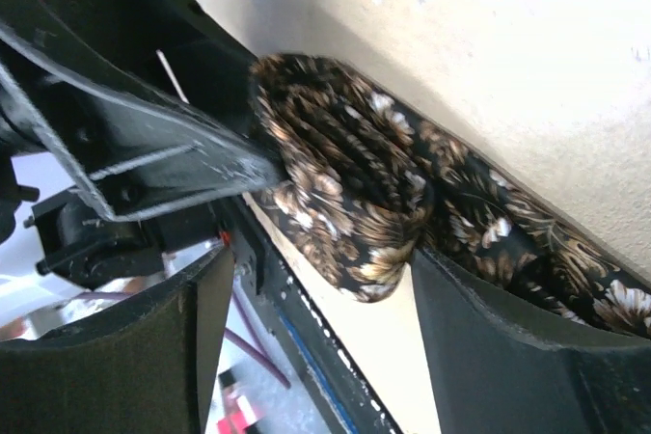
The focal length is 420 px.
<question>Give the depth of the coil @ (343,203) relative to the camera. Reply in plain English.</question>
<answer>Looking through the camera, the coil @ (343,203) is about 13.8 centimeters away.</answer>
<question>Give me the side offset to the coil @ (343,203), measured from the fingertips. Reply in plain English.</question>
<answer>Measured sideways from the fingers, the position of the coil @ (343,203) is 0.7 centimeters right.</answer>
